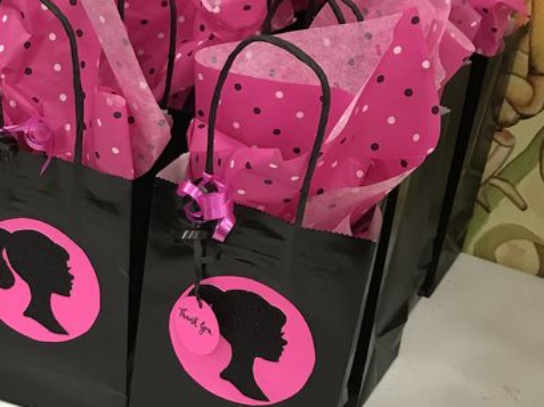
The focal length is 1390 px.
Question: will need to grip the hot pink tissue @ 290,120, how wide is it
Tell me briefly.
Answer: I'd say 14.0 cm.

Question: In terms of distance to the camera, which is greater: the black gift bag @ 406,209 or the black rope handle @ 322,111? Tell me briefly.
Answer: It would be the black gift bag.

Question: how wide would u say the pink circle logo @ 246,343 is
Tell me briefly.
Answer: Around 8.6 cm across.

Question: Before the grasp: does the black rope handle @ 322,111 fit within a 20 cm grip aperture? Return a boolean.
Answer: true

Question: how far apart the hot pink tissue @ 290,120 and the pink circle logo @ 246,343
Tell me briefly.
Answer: Roughly 13.1 cm in a straight line.

